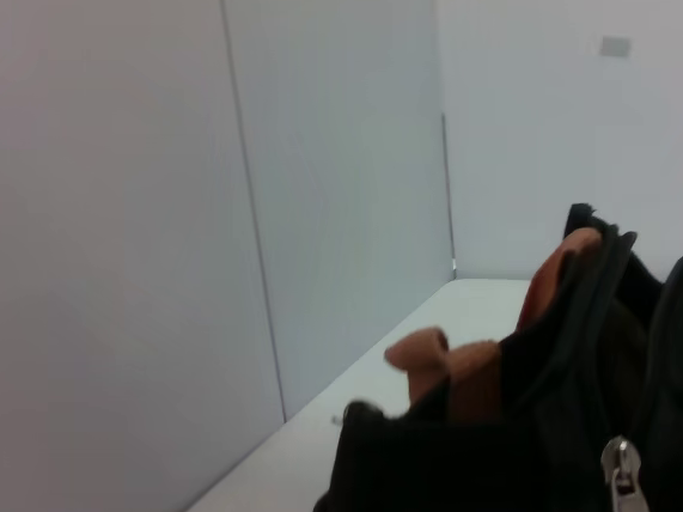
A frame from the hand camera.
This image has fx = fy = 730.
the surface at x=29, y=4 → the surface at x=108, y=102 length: 3.0 in
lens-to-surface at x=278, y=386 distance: 26.2 in
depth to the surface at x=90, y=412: 19.3 in
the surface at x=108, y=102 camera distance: 19.2 in
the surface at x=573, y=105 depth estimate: 33.0 in
